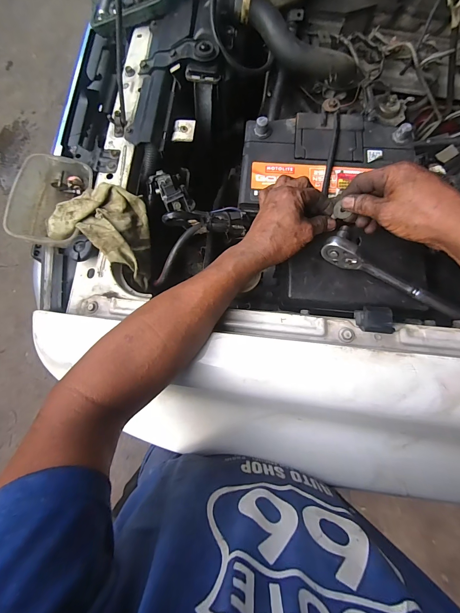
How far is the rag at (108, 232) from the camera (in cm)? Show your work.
Endpoints: (48, 219), (150, 276)
Real span ≈ 18.1 cm
Span in pixels = √((150 - 48)² + (276 - 219)²) = 117 px
Focal length ≈ 290 px
Distance from the camera = focal length × real span / span in pixels = 290 × 18.1 / 117 = 44.9 cm
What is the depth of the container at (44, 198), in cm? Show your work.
Endpoints: (58, 156), (34, 244)
Real span ≈ 14.7 cm
Span in pixels = √((58 - 34)² + (244 - 156)²) = 91 px
Distance from the camera = focal length × real span / span in pixels = 290 × 14.7 / 91 = 46.8 cm
